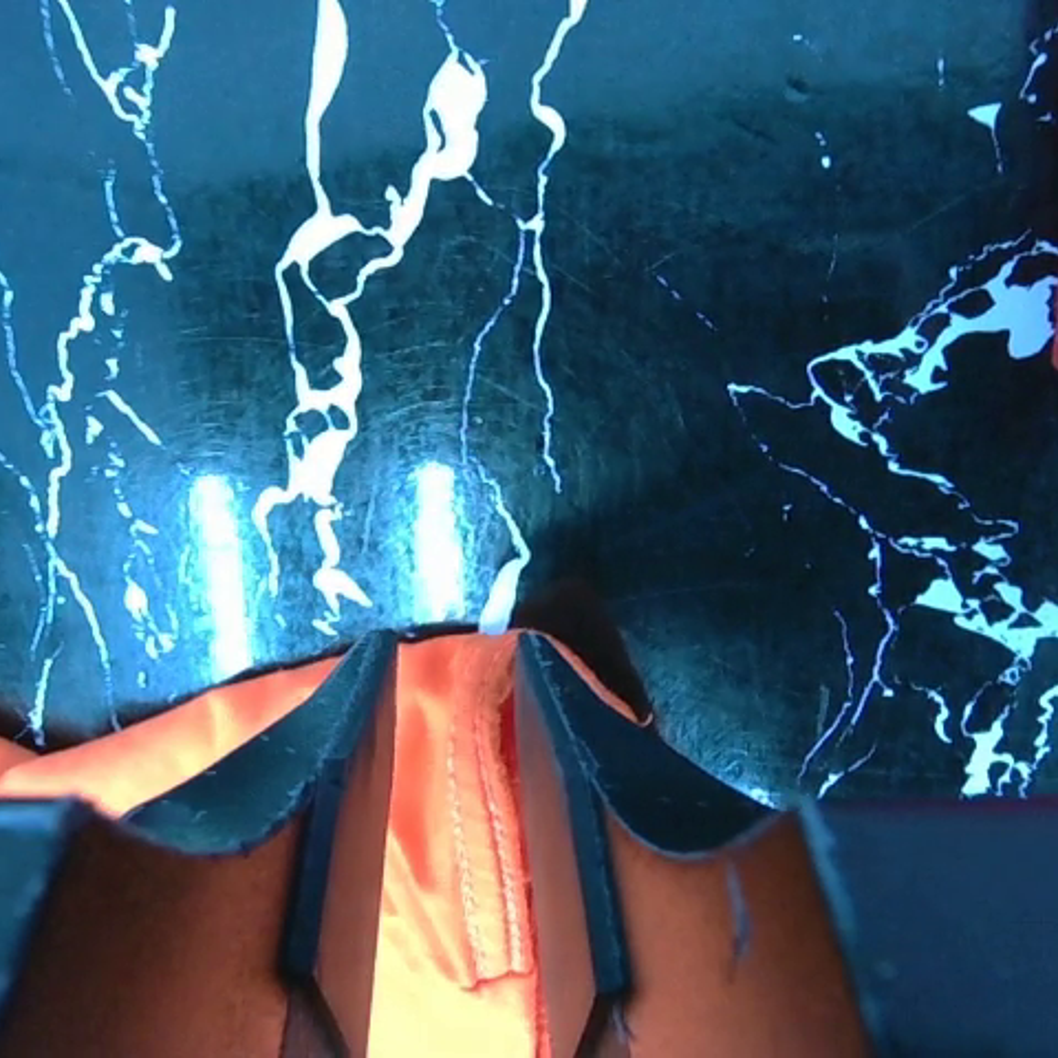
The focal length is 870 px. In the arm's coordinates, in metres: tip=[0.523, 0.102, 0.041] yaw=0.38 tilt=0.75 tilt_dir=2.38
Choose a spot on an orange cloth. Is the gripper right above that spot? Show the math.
Orange cloth: pixel (457, 948)
Where the gripper would land: (503, 609)
Error right in the picture ~ -0.003 m
Error up in the picture ~ -0.066 m
Picture right, in the arm's axes = (cos(yaw), sin(yaw)) = (cos(0.38), sin(0.38)) = (0.929, 0.371)
Picture up, in the arm's axes = (-sin(yaw), cos(yaw)) = (-0.371, 0.929)
Move = error right * picture right + error up * picture up = -0.003 * (0.929, 0.371) + (-0.066) * (-0.371, 0.929) = (0.022, -0.062) m
Target = tip + move = (0.523, 0.102) + (0.022, -0.062) = (0.545, 0.040) m
Distance to move = sqrt(0.022**2 + (-0.062)**2) = 0.066 m
Lined up (within 0.02 m)? 0.066 >= 0.02, so no
